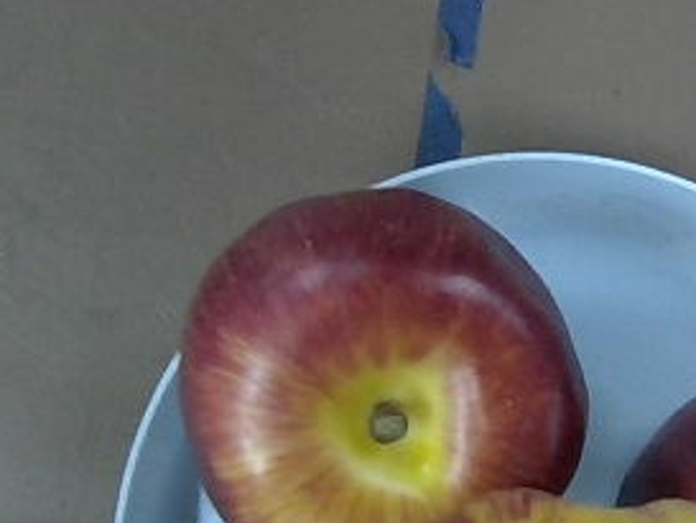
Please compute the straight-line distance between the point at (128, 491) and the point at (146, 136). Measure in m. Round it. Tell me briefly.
They're about 0.08 m apart.

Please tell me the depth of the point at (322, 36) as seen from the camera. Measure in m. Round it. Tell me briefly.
Approximately 0.27 m.

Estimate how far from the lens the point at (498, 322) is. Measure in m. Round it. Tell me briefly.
It's roughly 0.20 m from the lens.

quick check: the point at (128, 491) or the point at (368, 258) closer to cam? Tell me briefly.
It's the point at (368, 258).

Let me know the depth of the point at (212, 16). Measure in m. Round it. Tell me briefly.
About 0.27 m.

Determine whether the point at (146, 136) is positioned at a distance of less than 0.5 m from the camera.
yep

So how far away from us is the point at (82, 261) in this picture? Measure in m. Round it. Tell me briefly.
The depth is 0.28 m.

